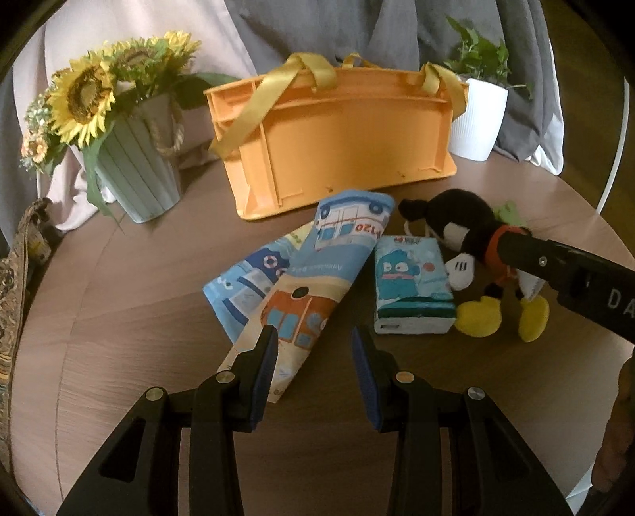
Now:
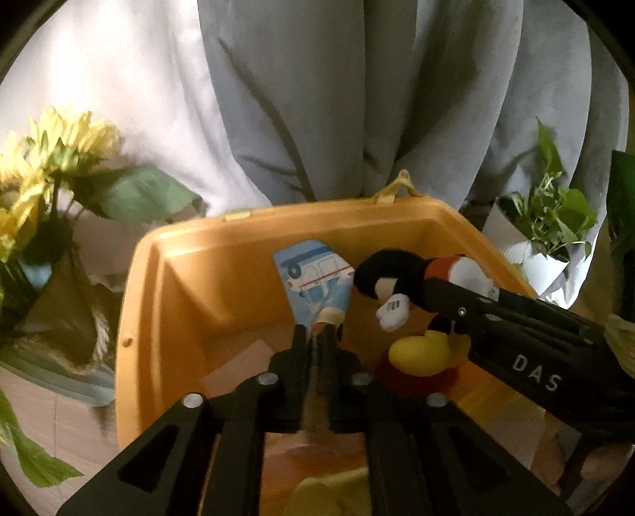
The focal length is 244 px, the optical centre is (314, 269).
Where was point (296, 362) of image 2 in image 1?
on the gripper
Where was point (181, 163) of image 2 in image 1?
[230, 69]
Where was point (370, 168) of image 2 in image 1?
hidden
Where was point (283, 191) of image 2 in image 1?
hidden
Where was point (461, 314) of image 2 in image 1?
on the gripper
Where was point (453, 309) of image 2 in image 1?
on the gripper
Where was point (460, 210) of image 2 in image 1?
hidden
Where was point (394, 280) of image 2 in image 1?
moved
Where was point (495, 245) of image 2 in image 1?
hidden
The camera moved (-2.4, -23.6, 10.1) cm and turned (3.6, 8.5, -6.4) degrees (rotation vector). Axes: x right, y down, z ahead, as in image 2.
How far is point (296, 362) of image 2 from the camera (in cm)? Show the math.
Match in image 1: it moves with the camera, so can't triangulate
Depth ~ 9.0 cm
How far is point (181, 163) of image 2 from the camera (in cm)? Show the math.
Match in image 1: (230, 69)
Lens distortion: too large to triangulate
Depth ~ 18.7 cm
